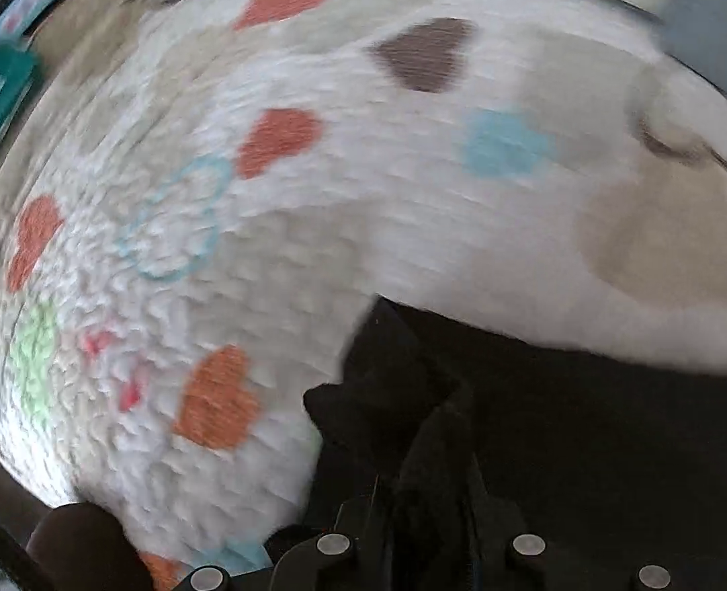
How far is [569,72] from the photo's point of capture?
0.749 feet

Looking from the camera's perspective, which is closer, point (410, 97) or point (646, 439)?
point (646, 439)

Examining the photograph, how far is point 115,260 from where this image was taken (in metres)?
0.263

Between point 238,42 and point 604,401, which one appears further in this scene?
point 238,42

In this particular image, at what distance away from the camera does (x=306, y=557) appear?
6.8 cm

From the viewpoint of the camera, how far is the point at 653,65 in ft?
0.703

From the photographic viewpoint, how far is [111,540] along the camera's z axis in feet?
0.651

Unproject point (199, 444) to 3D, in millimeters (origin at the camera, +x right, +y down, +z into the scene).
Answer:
(-95, 80, 211)

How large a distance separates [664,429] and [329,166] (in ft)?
0.760

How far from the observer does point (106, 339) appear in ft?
0.796

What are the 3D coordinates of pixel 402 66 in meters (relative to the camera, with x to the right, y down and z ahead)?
(0.021, -0.161, 0.258)

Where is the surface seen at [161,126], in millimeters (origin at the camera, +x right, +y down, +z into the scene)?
(-169, -143, 293)

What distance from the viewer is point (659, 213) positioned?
18.9cm

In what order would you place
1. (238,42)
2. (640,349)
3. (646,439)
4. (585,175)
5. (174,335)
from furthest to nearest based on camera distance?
(238,42) → (174,335) → (585,175) → (640,349) → (646,439)

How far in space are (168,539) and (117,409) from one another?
0.088 m

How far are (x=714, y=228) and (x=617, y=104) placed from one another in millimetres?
102

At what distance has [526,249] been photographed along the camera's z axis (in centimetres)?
20.4

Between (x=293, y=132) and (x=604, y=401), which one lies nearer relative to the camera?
(x=604, y=401)

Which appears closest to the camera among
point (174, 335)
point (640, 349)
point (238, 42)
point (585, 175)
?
point (640, 349)

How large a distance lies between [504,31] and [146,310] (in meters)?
0.313

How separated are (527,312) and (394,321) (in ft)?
0.223

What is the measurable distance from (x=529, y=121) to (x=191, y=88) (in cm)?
26.5

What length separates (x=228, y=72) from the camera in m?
0.294
